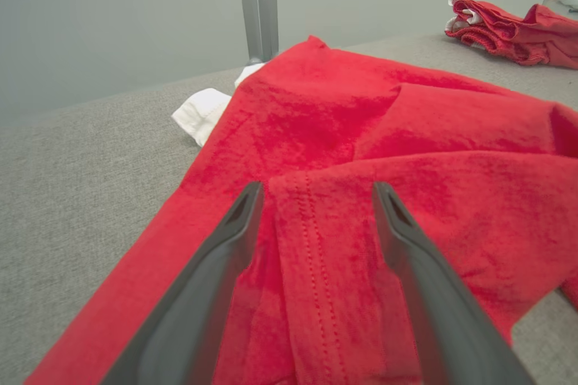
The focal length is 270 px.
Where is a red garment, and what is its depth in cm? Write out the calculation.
Pixel: (547, 38)
Endpoints: (525, 64), (530, 8)
Size in pixels = √((530 - 525)² + (64 - 8)²) = 56 px
True size ≈ 6.1 cm
Distance from the camera = focal length × true size / size in pixels = 270 × 6.1 / 56 = 29.4 cm
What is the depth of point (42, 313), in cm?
11.7
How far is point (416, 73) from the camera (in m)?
0.17
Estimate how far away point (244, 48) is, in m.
0.57
